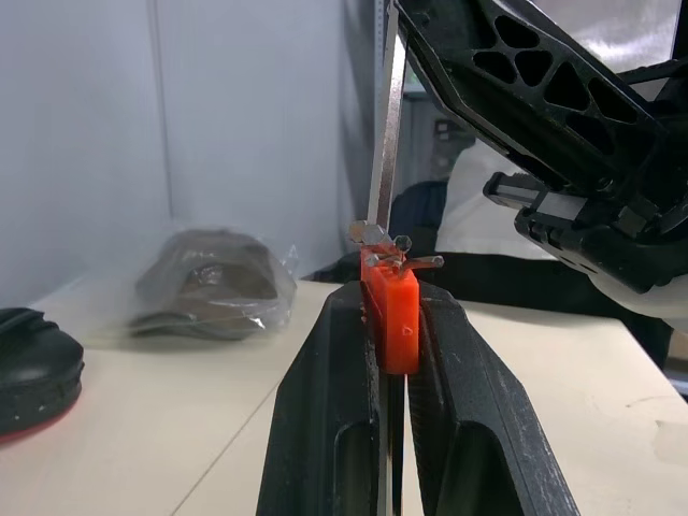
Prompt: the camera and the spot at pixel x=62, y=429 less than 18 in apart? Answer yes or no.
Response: Yes

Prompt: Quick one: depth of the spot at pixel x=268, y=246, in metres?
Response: 0.653 m

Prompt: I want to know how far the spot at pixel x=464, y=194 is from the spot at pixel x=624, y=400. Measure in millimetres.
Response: 374 mm

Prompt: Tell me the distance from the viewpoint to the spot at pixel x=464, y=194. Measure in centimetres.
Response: 68.3 cm

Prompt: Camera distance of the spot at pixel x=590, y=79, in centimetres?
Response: 9.8 cm

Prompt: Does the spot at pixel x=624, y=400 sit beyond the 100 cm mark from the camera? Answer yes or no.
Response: No

